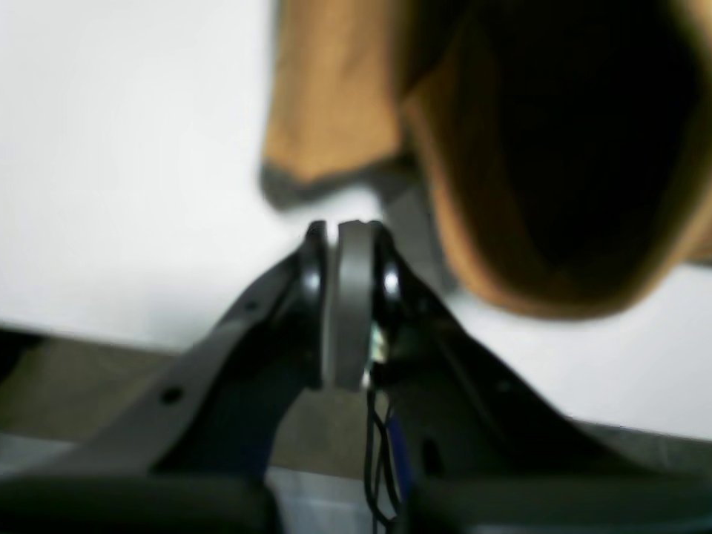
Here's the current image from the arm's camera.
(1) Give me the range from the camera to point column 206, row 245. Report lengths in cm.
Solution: About 13.4 centimeters.
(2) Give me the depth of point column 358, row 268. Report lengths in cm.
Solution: About 9.4 centimeters.
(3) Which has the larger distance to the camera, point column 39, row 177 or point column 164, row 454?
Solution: Point column 39, row 177.
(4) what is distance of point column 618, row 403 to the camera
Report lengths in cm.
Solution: About 19.2 centimeters.
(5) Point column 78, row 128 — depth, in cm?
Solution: About 11.4 centimeters.
